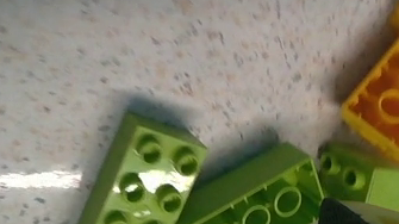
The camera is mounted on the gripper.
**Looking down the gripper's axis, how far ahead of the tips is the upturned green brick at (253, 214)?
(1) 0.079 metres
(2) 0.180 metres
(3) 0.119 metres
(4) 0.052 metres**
(1)

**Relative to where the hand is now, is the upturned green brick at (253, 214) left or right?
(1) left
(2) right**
(2)

